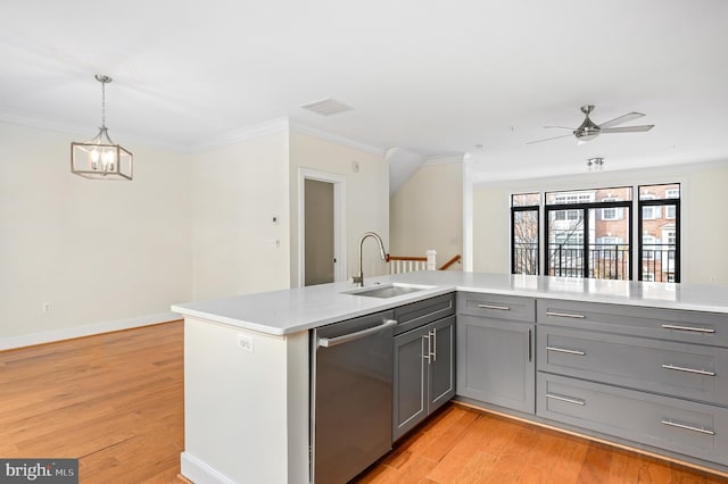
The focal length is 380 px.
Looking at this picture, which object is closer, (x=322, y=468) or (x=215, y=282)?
(x=322, y=468)

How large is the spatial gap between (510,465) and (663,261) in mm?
7793

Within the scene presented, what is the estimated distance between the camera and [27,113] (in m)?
4.21

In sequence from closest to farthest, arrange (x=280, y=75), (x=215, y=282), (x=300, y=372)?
(x=300, y=372) → (x=280, y=75) → (x=215, y=282)

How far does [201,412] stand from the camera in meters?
1.89

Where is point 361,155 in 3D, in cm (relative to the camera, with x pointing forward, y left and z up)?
(574, 4, 130)

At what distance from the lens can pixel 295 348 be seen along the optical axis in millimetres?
1577

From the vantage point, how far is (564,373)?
238 centimetres

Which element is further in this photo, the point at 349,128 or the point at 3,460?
the point at 349,128

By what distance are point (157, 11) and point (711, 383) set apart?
377 centimetres

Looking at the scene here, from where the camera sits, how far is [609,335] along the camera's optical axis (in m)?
2.25

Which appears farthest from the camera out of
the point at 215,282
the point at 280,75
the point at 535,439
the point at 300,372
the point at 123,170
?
the point at 215,282

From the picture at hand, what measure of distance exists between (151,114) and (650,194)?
9012mm

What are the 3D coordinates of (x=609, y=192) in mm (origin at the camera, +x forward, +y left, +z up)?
(8312, -5324, 1075)

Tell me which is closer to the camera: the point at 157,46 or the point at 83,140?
the point at 157,46

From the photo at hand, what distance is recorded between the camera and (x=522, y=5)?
2.29 meters

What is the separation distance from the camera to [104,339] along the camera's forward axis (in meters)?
4.66

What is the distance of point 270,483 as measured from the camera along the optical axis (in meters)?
1.61

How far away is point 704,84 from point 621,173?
5112mm

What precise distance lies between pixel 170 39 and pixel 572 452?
3.69 metres

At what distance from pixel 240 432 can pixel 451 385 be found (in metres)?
1.54

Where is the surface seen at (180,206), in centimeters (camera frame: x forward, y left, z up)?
(571, 274, 54)

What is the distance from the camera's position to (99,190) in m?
4.88
